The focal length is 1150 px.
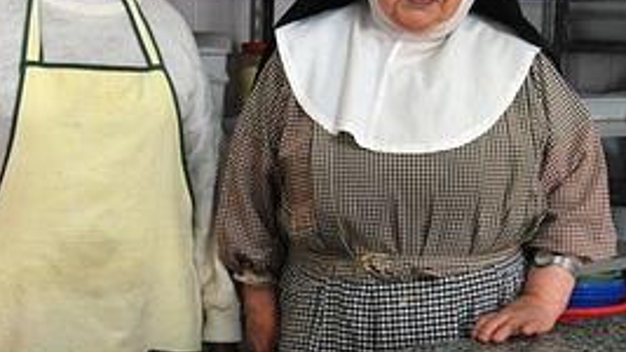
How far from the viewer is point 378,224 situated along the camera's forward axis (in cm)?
177

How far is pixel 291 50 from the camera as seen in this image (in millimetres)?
1900

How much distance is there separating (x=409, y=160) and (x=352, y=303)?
24cm

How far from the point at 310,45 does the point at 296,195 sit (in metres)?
0.25

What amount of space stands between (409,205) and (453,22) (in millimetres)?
297

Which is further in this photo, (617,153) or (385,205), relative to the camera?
(617,153)

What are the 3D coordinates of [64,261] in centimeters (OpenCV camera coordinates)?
(-42, 14, 191)

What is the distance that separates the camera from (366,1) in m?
1.90

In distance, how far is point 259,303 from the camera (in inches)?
78.1

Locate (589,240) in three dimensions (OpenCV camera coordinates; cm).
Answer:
(43, 10, 186)

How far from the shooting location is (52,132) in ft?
6.18

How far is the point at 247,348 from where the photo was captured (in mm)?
2056

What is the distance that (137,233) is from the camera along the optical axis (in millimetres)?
1950

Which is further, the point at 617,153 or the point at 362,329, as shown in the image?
the point at 617,153

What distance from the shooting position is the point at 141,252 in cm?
196

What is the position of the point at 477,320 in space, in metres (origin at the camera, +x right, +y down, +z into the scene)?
(0.25, 0.22, 1.79)

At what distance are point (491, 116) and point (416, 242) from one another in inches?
8.8

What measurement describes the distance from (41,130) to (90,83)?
0.12m

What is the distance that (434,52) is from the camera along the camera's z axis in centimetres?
185

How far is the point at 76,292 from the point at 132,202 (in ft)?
0.59

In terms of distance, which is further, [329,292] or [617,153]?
[617,153]
